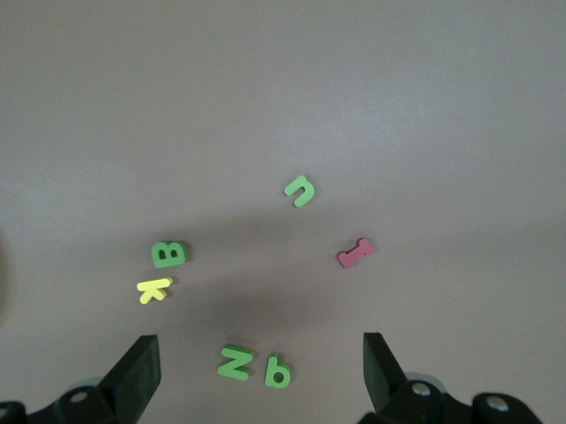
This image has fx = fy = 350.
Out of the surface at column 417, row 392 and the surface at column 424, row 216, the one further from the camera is the surface at column 424, row 216.
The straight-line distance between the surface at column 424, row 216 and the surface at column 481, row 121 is 10.0 centimeters.
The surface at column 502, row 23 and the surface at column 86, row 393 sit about 39.1 centimeters from each other.
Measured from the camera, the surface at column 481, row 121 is 31.3 centimeters away.
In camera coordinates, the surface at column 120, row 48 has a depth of 32.3 centimeters.
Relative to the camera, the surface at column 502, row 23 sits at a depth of 30.3 centimeters.
